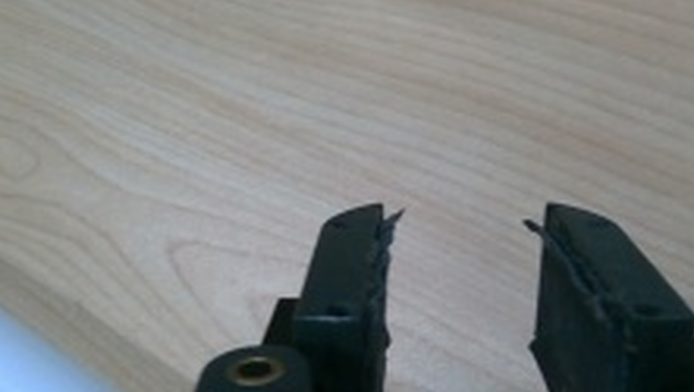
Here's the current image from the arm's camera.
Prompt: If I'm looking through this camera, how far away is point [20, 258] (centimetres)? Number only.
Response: 18.6

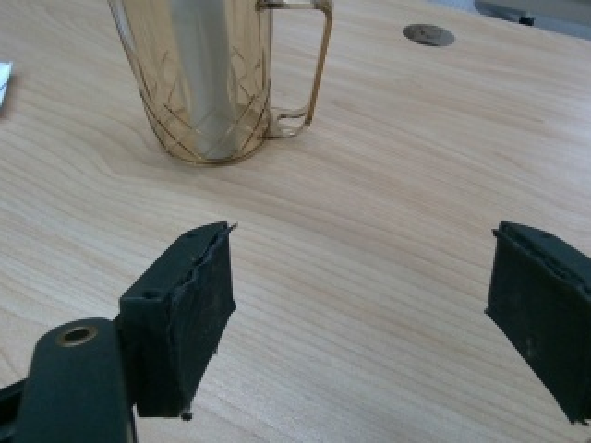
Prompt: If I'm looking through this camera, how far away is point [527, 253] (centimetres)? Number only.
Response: 8.1

